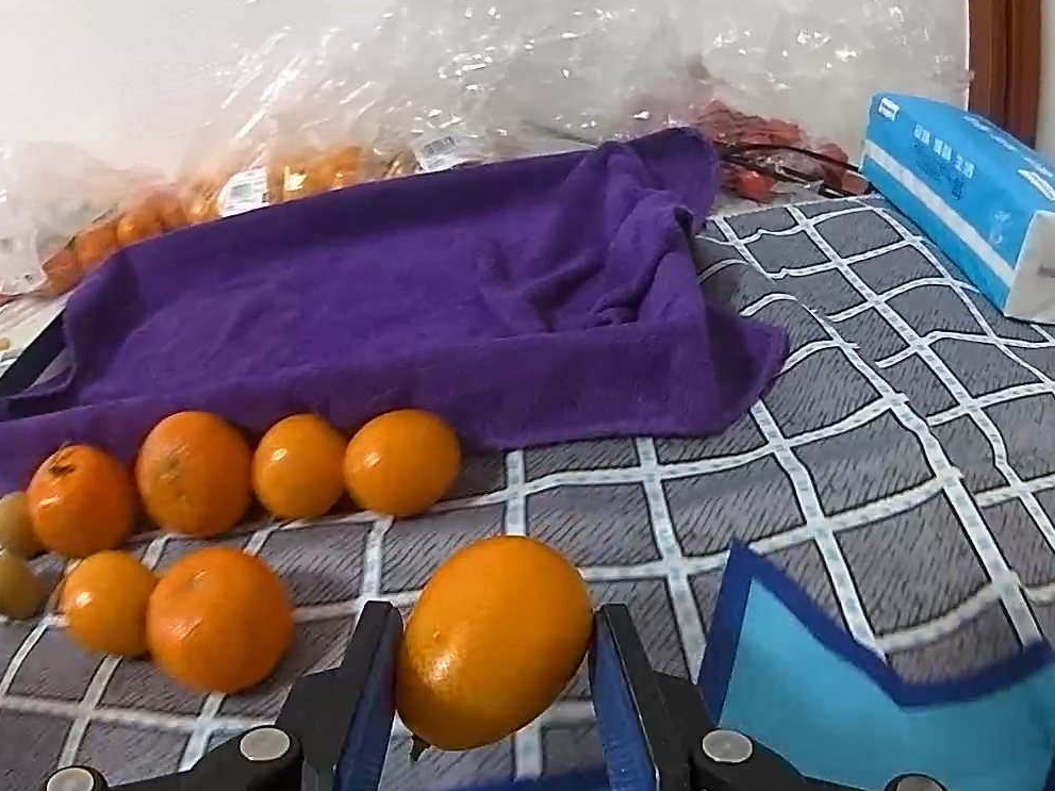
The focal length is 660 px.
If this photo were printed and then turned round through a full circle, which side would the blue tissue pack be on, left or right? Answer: right
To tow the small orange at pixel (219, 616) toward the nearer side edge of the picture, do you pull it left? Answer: yes
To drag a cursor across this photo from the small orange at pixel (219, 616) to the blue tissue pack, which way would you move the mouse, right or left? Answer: right
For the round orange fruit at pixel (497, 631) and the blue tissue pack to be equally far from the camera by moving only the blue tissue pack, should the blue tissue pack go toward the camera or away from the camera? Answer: toward the camera
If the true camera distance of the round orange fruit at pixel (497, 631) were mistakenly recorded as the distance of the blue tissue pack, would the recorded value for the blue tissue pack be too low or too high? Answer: too low
